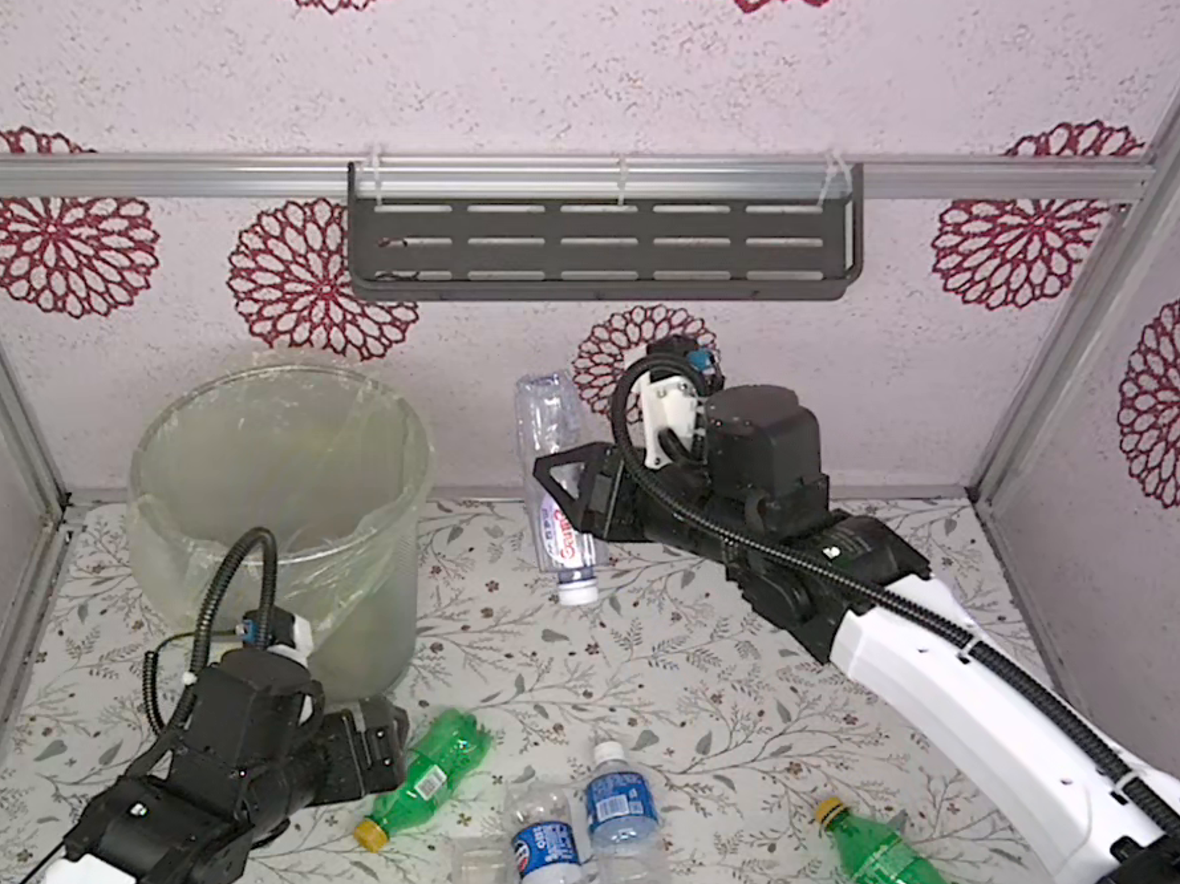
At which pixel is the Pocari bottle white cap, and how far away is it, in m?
(624, 863), 0.934 m
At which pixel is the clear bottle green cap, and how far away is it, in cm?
(489, 863), 88.2 cm
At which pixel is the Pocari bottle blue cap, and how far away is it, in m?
(543, 839), 0.880 m
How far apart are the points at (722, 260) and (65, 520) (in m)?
0.84
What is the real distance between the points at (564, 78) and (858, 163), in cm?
28.8
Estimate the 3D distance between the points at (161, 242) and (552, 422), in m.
0.49
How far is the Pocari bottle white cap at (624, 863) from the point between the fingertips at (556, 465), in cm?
39.7
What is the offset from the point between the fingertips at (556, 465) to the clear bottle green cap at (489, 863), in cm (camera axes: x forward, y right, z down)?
10.3, -5.2, 34.3
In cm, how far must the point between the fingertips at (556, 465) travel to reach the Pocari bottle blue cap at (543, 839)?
33.6
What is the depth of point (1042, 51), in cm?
88.1
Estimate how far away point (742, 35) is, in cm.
87.0
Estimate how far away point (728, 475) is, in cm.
61.0
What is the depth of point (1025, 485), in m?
1.23
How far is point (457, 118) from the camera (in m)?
0.92
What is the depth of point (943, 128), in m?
0.93
